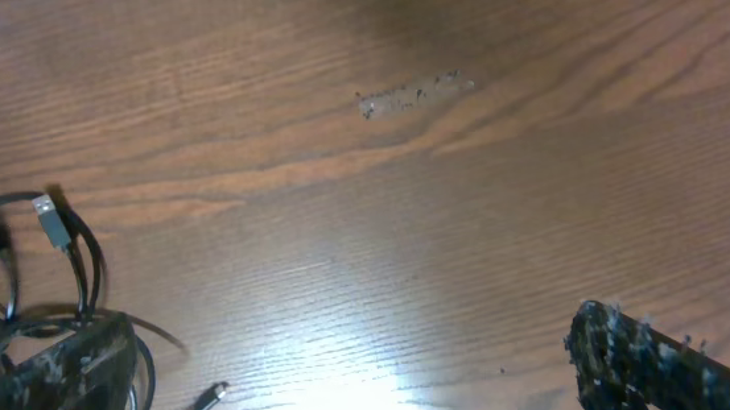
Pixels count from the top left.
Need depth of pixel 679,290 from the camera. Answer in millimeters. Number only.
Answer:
304
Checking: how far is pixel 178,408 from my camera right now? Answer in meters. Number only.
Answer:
0.316
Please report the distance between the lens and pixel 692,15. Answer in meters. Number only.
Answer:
0.301
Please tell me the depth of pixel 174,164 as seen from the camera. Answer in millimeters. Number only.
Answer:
314
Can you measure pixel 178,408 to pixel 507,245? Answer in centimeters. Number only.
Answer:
27.0
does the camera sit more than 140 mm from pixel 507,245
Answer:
Yes
